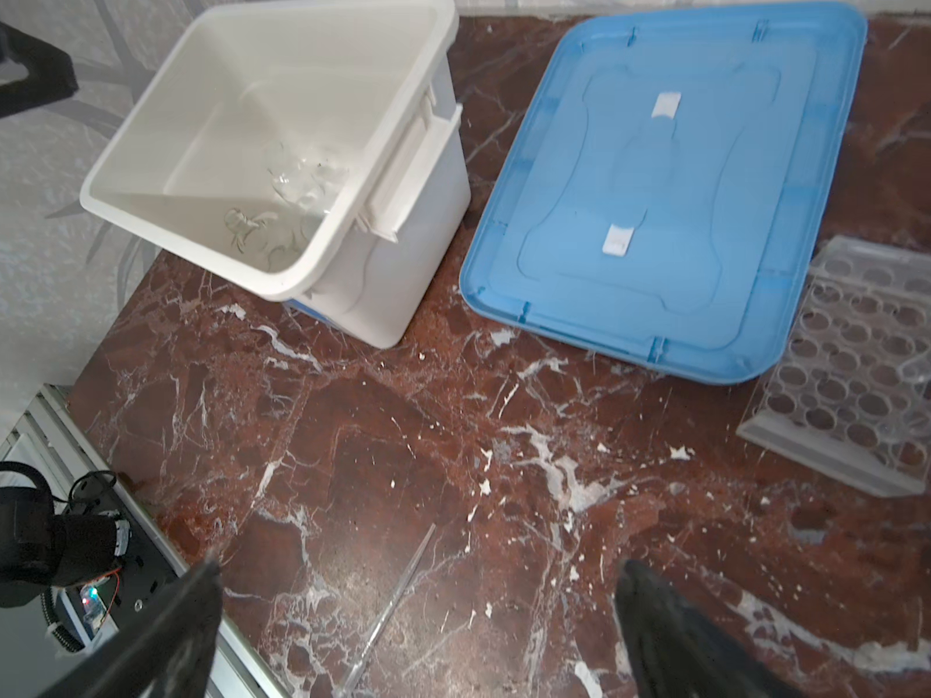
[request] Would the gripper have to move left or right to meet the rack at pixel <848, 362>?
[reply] Right
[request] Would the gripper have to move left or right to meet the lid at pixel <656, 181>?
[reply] Right
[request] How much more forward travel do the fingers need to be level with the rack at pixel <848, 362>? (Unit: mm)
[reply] 149 millimeters
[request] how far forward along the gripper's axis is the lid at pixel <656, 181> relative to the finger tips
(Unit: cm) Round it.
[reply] 31 centimeters
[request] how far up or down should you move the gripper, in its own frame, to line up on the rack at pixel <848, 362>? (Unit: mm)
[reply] Down 26 millimeters
